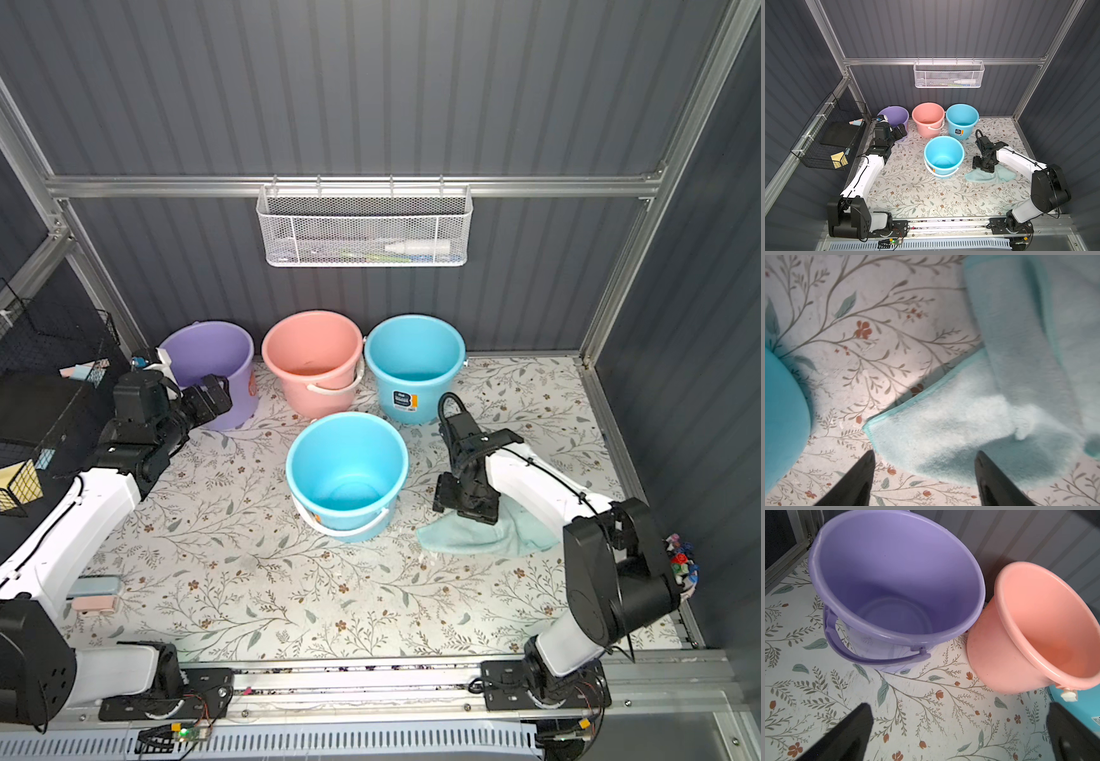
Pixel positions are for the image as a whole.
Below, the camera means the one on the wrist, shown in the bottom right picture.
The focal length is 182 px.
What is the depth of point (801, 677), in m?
0.268
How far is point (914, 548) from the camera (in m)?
0.312
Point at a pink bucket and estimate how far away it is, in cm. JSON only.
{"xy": [1049, 626], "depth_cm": 39.1}
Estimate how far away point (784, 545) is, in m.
0.395
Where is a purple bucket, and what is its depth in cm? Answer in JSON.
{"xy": [895, 573], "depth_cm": 34.4}
